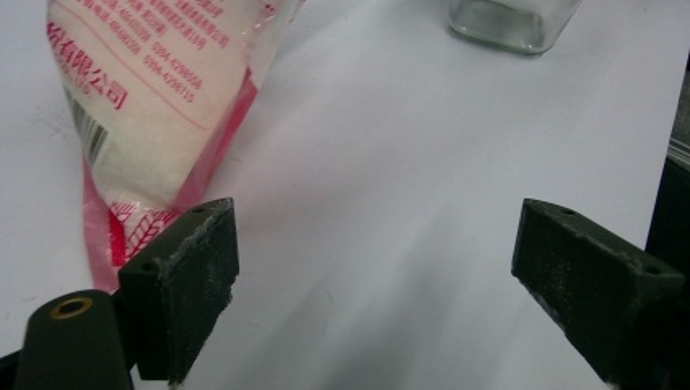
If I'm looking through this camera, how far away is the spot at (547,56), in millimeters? About 243 mm
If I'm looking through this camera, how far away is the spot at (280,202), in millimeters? About 158 mm
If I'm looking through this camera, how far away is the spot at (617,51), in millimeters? About 253 mm
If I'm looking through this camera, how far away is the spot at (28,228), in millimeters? About 140 mm
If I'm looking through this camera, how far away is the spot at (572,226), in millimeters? About 77 mm
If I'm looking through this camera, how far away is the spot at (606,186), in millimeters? About 182 mm
